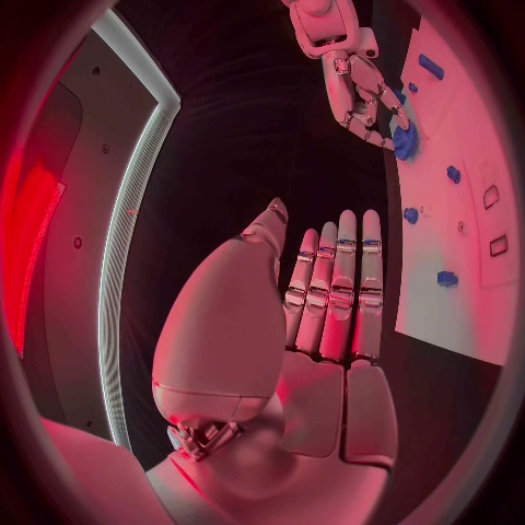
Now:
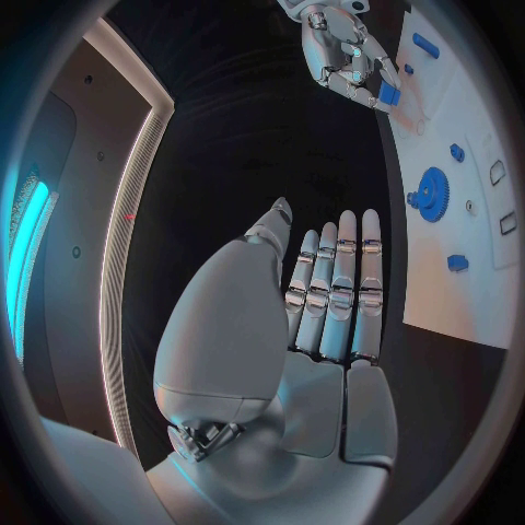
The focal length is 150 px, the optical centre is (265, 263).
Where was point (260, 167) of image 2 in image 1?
[263, 170]
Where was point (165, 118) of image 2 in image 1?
[171, 115]
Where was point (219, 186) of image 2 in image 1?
[221, 186]
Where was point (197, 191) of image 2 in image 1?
[200, 190]
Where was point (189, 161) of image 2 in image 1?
[193, 159]
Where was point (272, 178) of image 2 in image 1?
[274, 181]
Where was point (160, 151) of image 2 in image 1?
[164, 147]
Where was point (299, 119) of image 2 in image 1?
[303, 123]
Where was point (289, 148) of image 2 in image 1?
[292, 151]
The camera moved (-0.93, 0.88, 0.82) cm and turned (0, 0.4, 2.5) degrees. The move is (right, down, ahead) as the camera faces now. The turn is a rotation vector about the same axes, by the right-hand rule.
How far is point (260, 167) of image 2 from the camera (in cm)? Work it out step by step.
Match in image 1: (263, 170)
Lens distortion: too large to triangulate
Depth by eye ~ 77.0 cm
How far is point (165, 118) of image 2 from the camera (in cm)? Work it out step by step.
Match in image 1: (171, 115)
Lens distortion: too large to triangulate
Depth by eye ~ 107.5 cm
